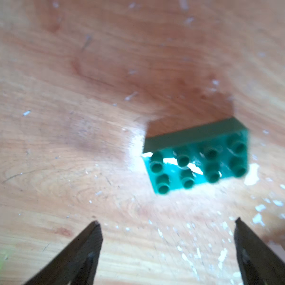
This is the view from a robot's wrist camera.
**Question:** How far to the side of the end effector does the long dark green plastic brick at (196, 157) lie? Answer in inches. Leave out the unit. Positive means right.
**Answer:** +0.7

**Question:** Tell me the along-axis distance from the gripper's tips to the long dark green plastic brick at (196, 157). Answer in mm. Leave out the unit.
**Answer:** 19

